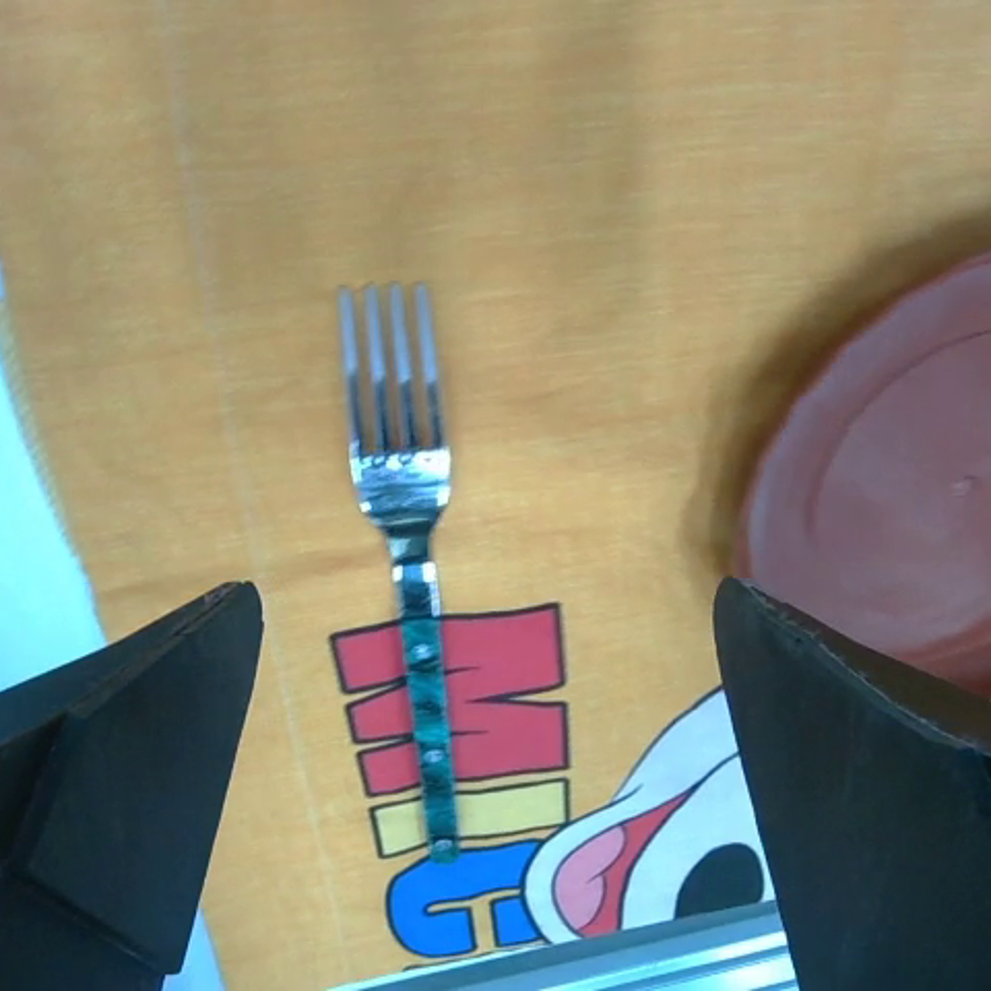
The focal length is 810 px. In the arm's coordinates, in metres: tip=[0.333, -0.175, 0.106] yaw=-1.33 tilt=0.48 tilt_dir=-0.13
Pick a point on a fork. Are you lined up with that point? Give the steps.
Fork: at (407, 537)
Spot straight below the gripper: (432, 450)
Gap right in the picture ≈ -0.008 m
Gap up in the picture ≈ -0.028 m
Picture right, in the arm's axes = (cos(yaw), sin(yaw)) = (cos(-1.33), sin(-1.33)) = (0.238, -0.971)
Picture up, in the arm's axes = (-sin(yaw), cos(yaw)) = (0.971, 0.238)
Move = gap right * picture right + gap up * picture up = -0.008 * (0.238, -0.971) + (-0.028) * (0.971, 0.238) = (-0.029, 0.001) m
Target = tip + move = (0.333, -0.175) + (-0.029, 0.001) = (0.304, -0.174) m
Distance to move = sqrt((-0.029)^2 + 0.001^2) = 0.029 m
Lined up (within 0.02 m)? 0.029 >= 0.02, so no
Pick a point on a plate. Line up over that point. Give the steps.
Plate: at (965, 496)
Spot straight below the gripper: (432, 450)
Gap right in the picture ≈ 0.174 m
Gap up in the picture ≈ -0.030 m
Picture right, in the arm's axes = (cos(yaw), sin(yaw)) = (cos(-1.33), sin(-1.33)) = (0.238, -0.971)
Picture up, in the arm's axes = (-sin(yaw), cos(yaw)) = (0.971, 0.238)
Move = gap right * picture right + gap up * picture up = 0.174 * (0.238, -0.971) + (-0.030) * (0.971, 0.238) = (0.012, -0.176) m
Target = tip + move = (0.333, -0.175) + (0.012, -0.176) = (0.345, -0.351) m
Distance to move = sqrt(0.012^2 + (-0.176)^2) = 0.176 m
Lined up before moving (within 0.02 m)? 0.176 >= 0.02, so no
